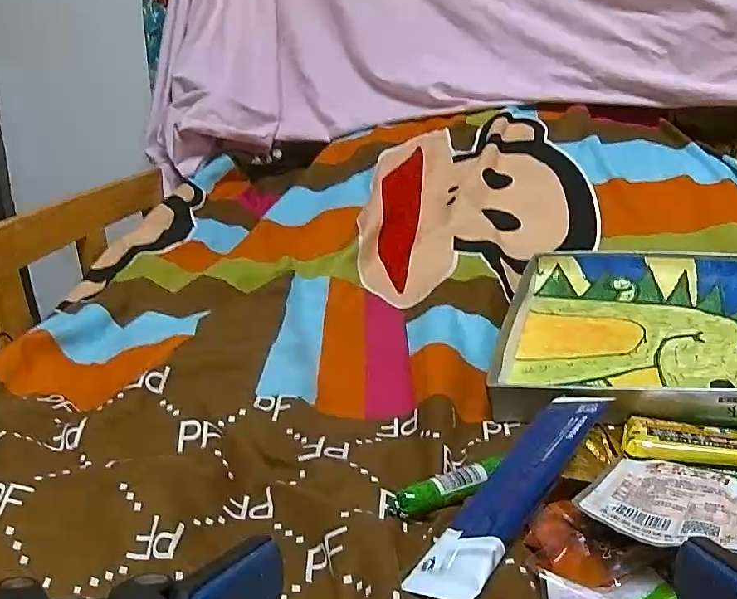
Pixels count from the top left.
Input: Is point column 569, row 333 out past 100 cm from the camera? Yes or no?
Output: no
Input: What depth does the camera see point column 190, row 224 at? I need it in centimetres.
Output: 84.5 cm
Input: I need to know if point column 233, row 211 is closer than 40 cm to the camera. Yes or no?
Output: no
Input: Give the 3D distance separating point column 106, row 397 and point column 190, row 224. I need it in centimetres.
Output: 42.7 cm
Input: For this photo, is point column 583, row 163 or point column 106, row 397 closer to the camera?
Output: point column 106, row 397
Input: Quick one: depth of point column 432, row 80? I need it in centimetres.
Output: 90.8 cm
